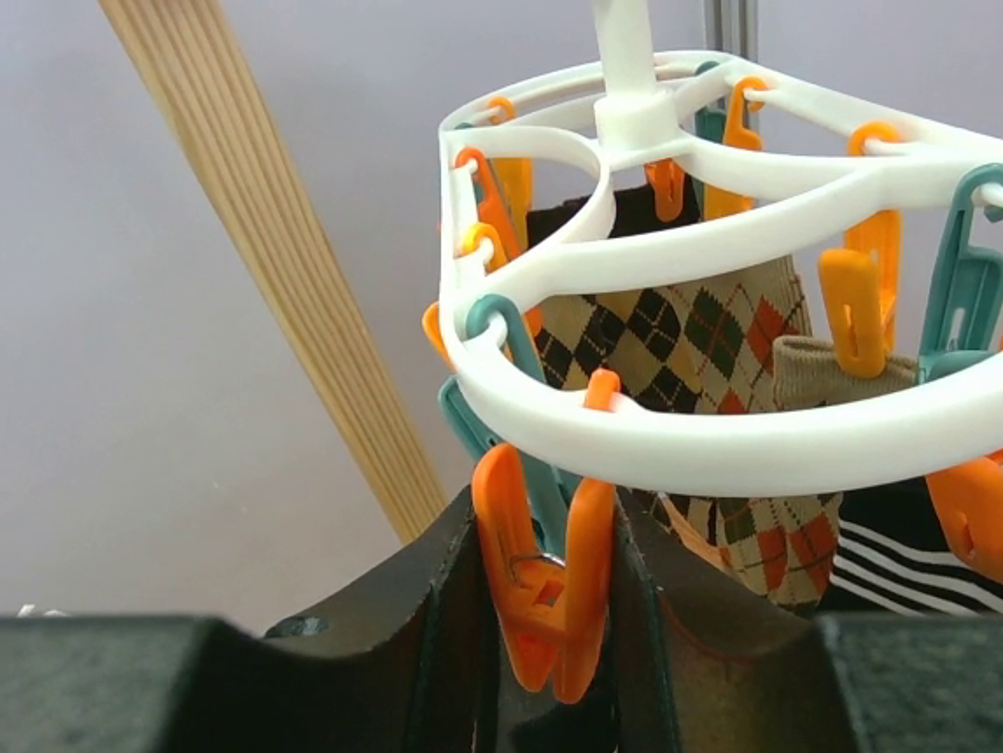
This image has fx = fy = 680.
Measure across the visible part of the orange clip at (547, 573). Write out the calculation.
Actual size ≈ 1.7 cm
Edge pixels: (488, 570), (608, 577)
Size in pixels = √((608 − 488)² + (577 − 570)²) = 120 px
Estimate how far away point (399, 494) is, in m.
0.50
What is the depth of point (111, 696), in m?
0.03
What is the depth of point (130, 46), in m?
0.29
